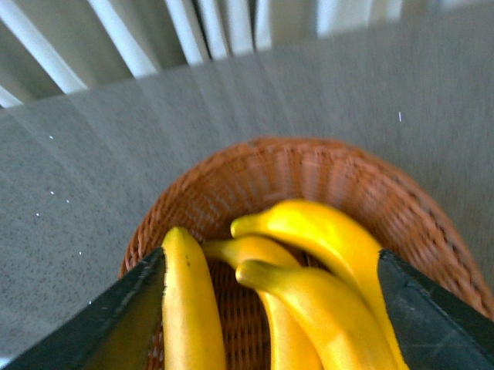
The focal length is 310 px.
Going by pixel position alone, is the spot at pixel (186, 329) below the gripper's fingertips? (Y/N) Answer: Y.
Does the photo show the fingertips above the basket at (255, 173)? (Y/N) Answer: N.
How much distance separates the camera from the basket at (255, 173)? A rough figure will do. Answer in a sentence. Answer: The z-distance from the camera to the basket at (255, 173) is 11 in.
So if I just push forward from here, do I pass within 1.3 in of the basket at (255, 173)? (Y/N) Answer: N
